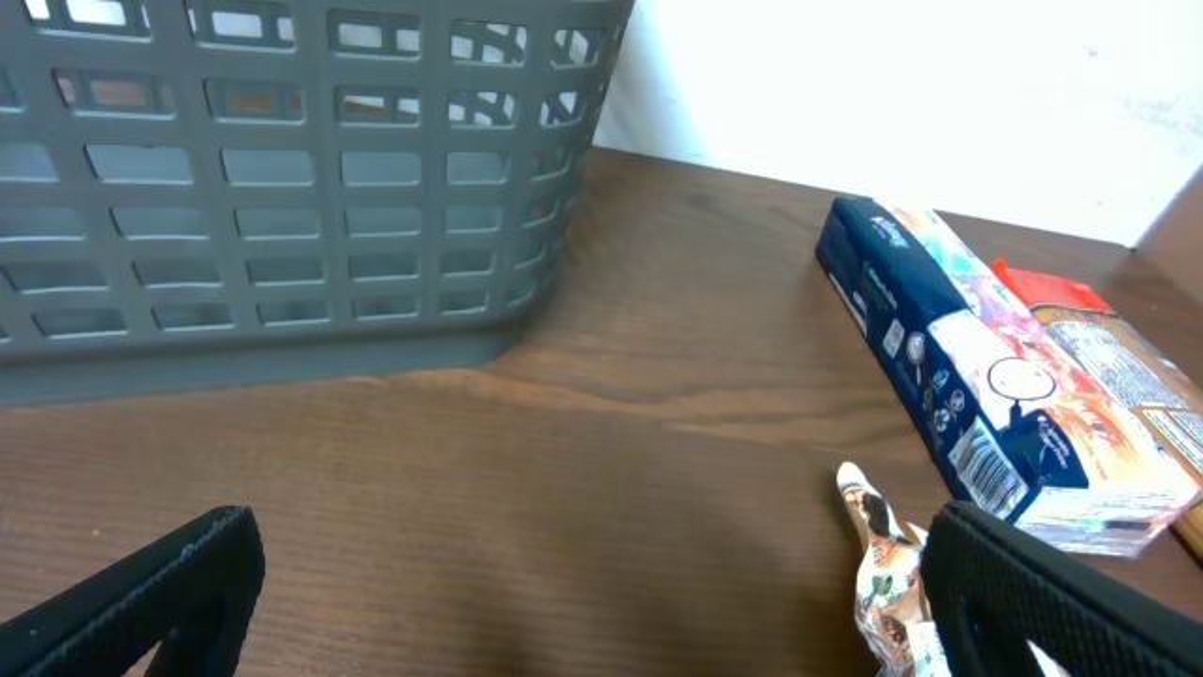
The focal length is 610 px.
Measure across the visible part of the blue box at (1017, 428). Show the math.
Actual span: about 26.4 cm
Endpoints: (824, 232), (1138, 550)
Span in pixels = sqrt((1138 - 824)^2 + (550 - 232)^2) = 447 px
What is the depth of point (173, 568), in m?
0.074
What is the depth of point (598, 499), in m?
0.266
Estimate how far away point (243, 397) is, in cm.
27.3
